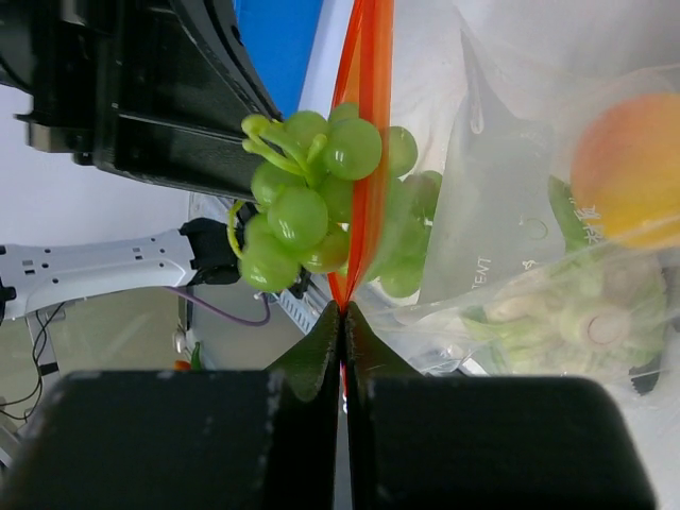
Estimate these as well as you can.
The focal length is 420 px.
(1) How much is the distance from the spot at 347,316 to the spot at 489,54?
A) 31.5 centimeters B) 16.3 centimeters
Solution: A
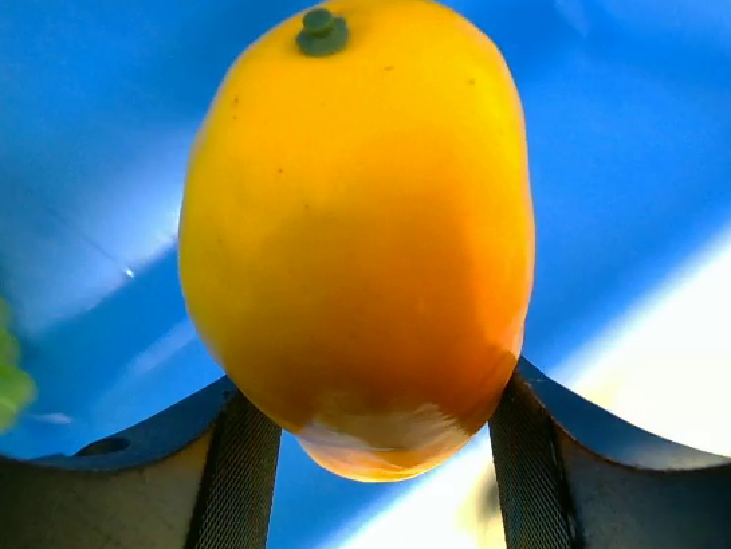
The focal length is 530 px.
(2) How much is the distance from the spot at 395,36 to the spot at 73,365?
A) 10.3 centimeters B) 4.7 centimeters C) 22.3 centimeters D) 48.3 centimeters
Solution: C
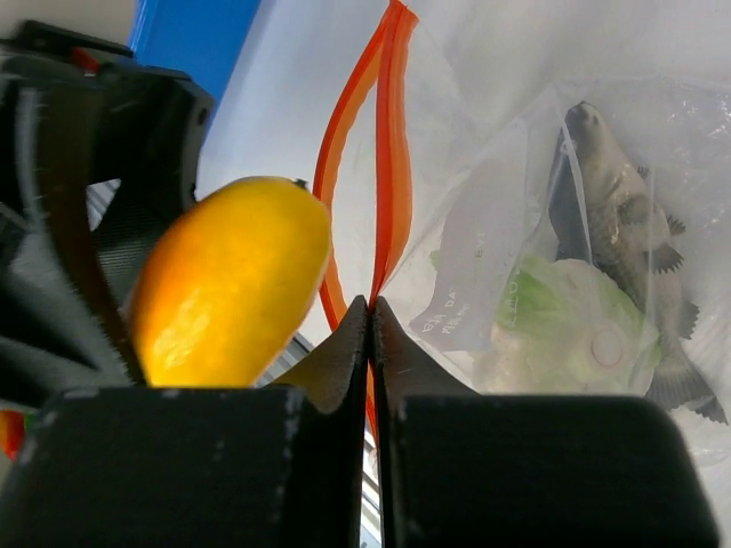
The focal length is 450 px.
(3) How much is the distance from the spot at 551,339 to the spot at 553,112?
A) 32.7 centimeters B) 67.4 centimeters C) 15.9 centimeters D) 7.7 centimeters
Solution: C
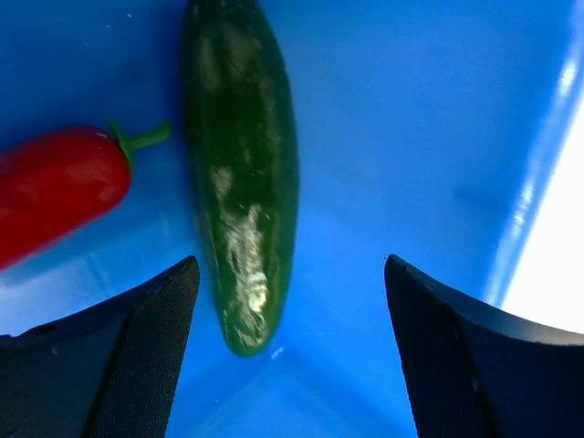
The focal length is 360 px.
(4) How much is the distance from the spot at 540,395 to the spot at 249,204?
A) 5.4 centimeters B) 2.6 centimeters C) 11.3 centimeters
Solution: C
